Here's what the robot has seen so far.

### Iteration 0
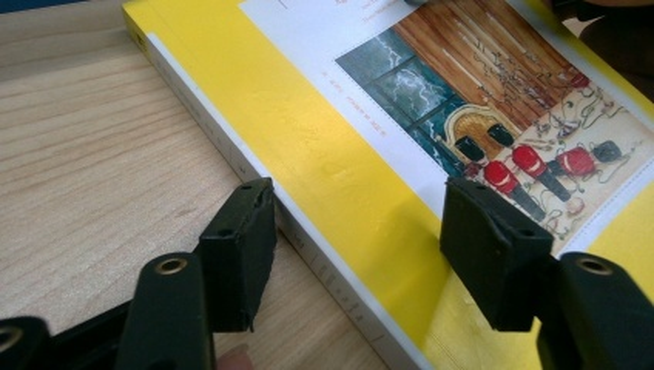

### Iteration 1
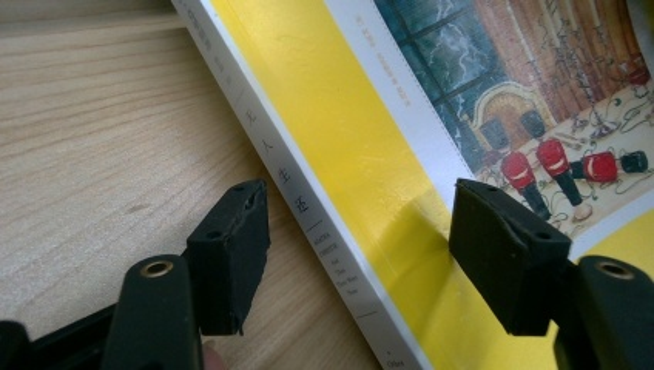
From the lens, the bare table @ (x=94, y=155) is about 10.3 cm away.
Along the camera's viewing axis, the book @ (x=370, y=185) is 9.7 cm out.
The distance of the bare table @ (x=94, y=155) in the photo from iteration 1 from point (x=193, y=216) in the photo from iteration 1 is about 3.6 cm.
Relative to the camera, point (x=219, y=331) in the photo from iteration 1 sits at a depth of 6.8 cm.
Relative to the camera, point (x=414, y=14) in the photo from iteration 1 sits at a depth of 12.9 cm.
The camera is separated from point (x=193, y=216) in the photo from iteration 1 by 10.4 cm.
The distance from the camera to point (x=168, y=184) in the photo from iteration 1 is 10.7 cm.
